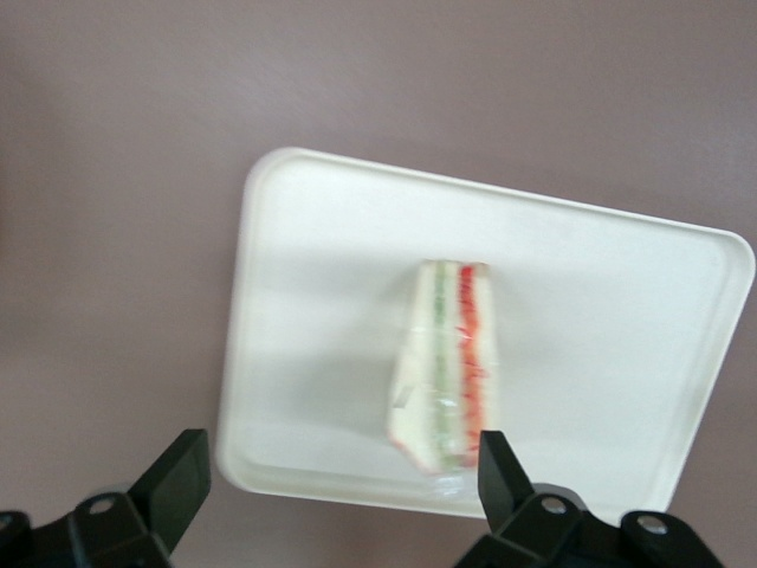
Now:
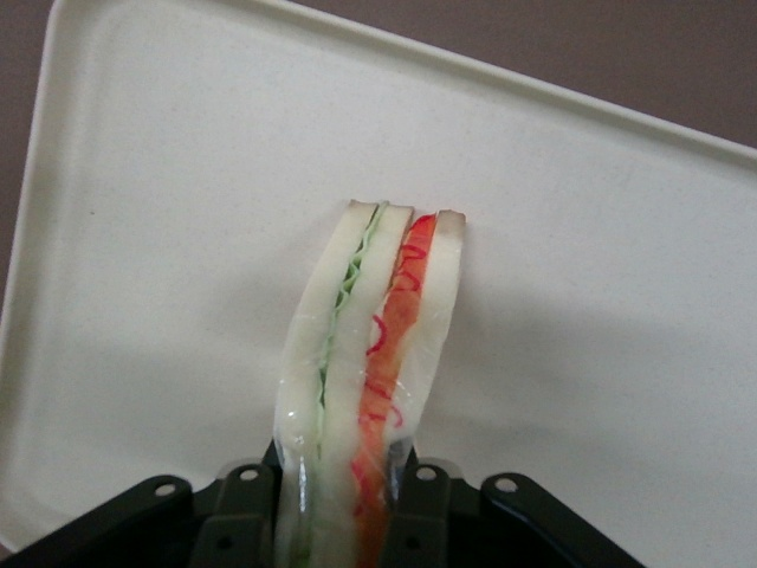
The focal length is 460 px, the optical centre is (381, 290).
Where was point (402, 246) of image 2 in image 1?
[458, 285]
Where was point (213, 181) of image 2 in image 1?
[344, 260]
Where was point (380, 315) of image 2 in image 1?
[459, 325]
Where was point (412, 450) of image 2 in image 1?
on the gripper
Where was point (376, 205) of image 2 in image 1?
[439, 261]
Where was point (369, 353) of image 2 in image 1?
[461, 347]
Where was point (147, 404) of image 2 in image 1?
[313, 391]
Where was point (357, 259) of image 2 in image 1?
[442, 299]
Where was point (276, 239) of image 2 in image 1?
[382, 288]
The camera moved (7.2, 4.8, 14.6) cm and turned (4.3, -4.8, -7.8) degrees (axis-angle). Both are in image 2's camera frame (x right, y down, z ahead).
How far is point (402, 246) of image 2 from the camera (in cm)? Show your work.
In image 1: (458, 285)
Lens distortion: small
Without the rotation = (458, 285) rotated by (-4.3, 4.8, 7.8) degrees = (496, 333)
Shift in x = 496 − 402 = 94 px
Pixels from centre = 496 − 381 = 115 px
Depth = (focal length × move right − pixels from centre × move ahead) ÷ shift = (460 × 7.2 − 115 × 14.6) ÷ 94 = (3312 − 1679) ÷ 94 = 1633 ÷ 94 = 17.4 cm
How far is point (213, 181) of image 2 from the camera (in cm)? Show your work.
In image 1: (344, 260)
Lens distortion: small
Without the rotation = (344, 260) rotated by (-4.3, 4.8, 7.8) degrees = (385, 292)
Shift in x = 385 − 213 = 172 px
Pixels from centre = 385 − 381 = 4 px
Depth = (focal length × move right − pixels from centre × move ahead) ÷ shift = (460 × 7.2 − 4 × 14.6) ÷ 172 = (3312 − 58.4) ÷ 172 = 3253.6 ÷ 172 = 18.9 cm
